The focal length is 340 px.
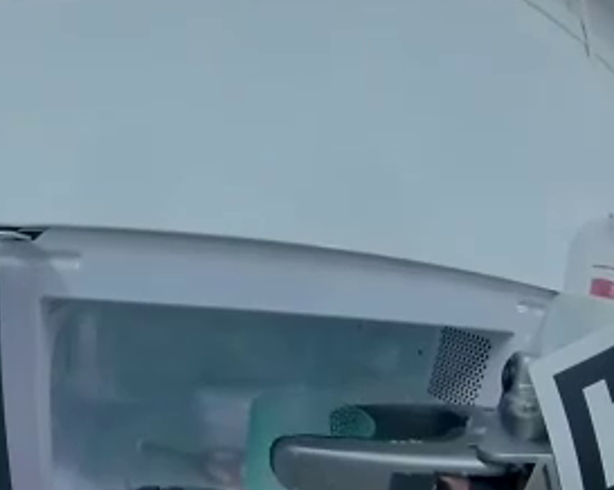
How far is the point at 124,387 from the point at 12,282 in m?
0.315

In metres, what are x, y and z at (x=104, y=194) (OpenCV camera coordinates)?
(-0.075, -0.023, 0.116)

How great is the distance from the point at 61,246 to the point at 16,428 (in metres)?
0.085

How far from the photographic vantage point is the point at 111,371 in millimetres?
337

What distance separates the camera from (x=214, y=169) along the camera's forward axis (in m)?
0.137

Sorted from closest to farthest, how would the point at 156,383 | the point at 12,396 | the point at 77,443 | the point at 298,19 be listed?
the point at 12,396 → the point at 298,19 → the point at 77,443 → the point at 156,383

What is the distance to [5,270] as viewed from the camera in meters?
0.096

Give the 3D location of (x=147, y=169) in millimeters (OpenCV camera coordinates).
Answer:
(-60, -32, 125)

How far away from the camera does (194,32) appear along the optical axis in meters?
0.144

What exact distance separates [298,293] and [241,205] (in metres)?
0.045

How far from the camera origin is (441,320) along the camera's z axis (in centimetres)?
19.1

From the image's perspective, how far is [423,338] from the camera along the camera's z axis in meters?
0.291

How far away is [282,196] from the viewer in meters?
0.148

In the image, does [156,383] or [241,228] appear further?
[156,383]

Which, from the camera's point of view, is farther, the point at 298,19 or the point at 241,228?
the point at 298,19

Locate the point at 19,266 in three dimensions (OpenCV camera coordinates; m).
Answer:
(-0.107, 0.003, 0.099)

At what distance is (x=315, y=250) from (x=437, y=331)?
17.3cm

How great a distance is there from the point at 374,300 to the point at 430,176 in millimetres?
68

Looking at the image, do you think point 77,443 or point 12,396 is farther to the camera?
point 77,443

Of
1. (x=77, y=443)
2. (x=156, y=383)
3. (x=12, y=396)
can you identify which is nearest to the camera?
(x=12, y=396)

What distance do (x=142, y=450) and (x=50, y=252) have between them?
243 millimetres

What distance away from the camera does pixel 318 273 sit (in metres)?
0.156

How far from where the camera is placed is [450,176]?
19.1 centimetres
